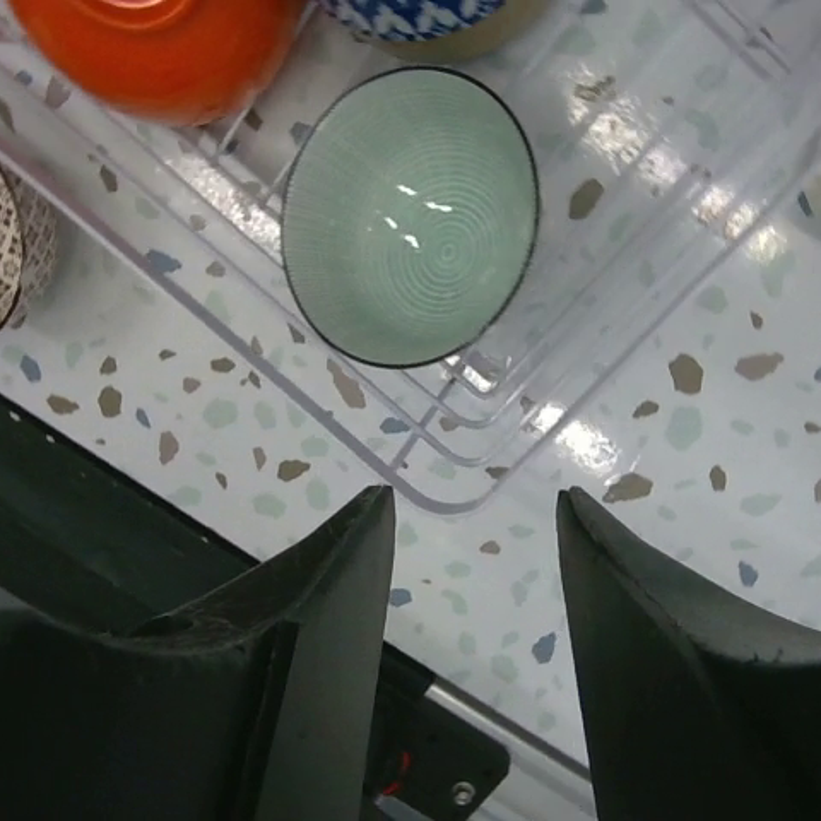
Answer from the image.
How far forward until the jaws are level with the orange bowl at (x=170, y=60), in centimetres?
roughly 17.4 cm
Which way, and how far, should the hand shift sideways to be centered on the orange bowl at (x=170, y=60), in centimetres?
left 11.2 cm
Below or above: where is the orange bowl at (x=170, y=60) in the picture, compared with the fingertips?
above
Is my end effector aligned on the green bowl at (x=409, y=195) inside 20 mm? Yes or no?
no
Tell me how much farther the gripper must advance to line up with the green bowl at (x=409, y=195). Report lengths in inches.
roughly 7.1 in
